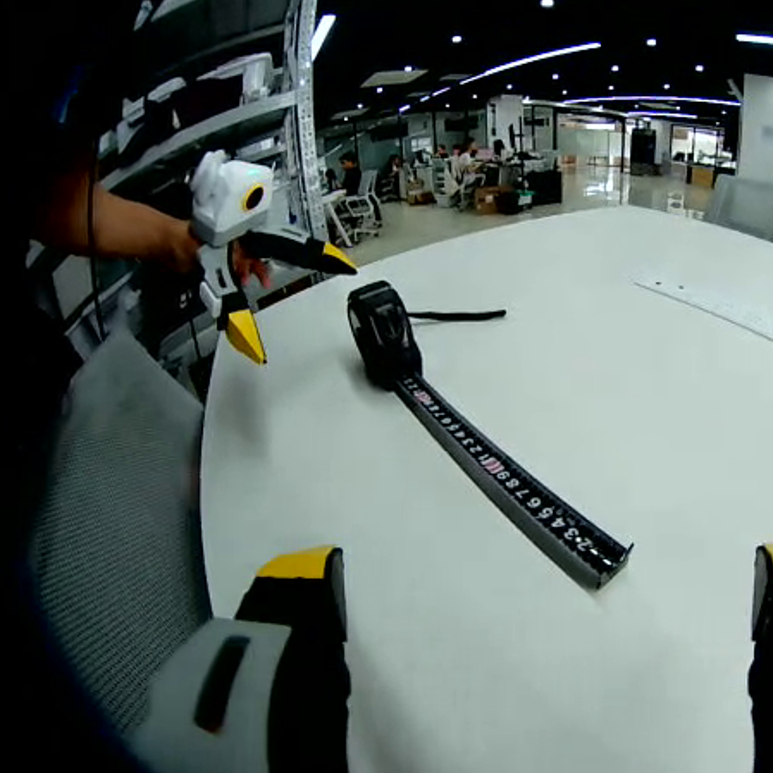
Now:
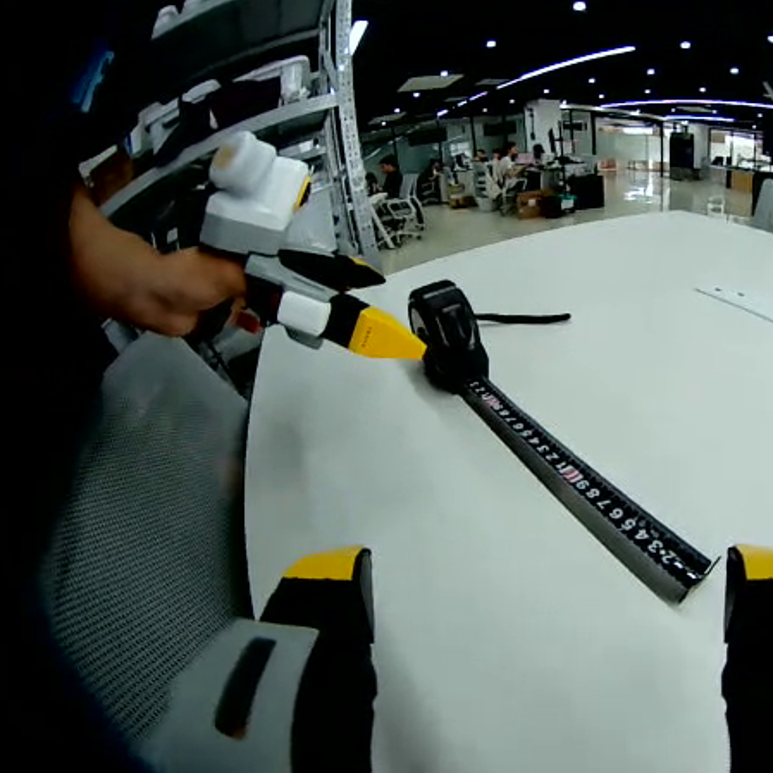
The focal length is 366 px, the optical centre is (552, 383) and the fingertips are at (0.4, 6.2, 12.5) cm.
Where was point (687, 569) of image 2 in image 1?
[603, 556]
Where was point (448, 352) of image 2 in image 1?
[382, 350]
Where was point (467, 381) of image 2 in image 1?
[401, 378]
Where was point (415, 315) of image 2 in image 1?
[353, 315]
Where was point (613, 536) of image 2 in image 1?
[531, 525]
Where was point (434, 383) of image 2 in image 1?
[372, 380]
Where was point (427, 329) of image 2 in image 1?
[363, 329]
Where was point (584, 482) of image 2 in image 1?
[505, 473]
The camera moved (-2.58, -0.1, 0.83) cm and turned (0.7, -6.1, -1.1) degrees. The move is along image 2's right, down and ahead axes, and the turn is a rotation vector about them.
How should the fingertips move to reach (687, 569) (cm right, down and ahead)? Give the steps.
In image 1: (603, 556)
Lens distortion: too large to triangulate
Depth ≈ 15.7 cm
Right of the camera ≈ 6.8 cm
Down from the camera ≈ 9.4 cm
From the fingertips = (right, down, depth) − fingertips = (6.8, 9.4, 15.7) − (0.4, 6.2, 12.5) = (6.4, 3.2, 3.2) cm
Between the fingers? no
